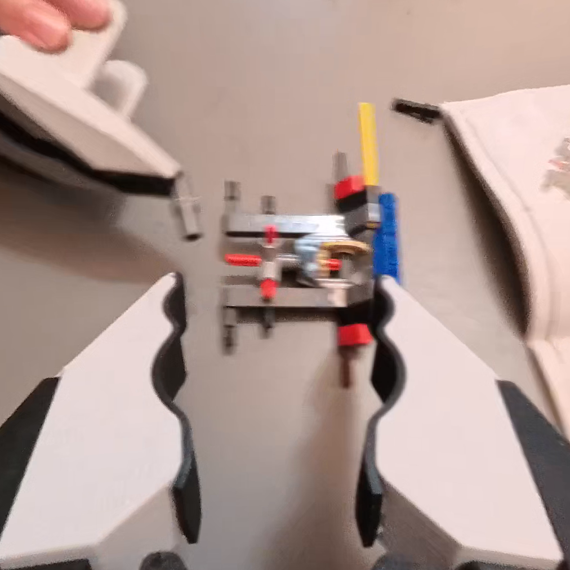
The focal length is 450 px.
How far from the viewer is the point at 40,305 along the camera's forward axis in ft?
0.665

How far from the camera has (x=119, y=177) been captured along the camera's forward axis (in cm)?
16.3

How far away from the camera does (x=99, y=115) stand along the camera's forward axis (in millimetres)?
152

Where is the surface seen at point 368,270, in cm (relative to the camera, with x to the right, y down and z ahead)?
(3.7, -0.5, 20.4)

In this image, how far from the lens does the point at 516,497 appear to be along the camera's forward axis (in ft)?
0.218

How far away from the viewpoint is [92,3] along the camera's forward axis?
16.3cm

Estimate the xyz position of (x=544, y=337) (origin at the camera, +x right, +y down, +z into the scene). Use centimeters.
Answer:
(10.6, 2.2, 18.4)

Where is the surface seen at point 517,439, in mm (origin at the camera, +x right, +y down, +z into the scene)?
(40, 27, 76)

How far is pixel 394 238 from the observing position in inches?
7.46

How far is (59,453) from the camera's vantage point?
0.072 m

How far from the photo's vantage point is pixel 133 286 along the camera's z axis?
205mm

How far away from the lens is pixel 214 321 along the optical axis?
19.7 cm

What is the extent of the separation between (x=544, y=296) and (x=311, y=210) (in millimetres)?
105
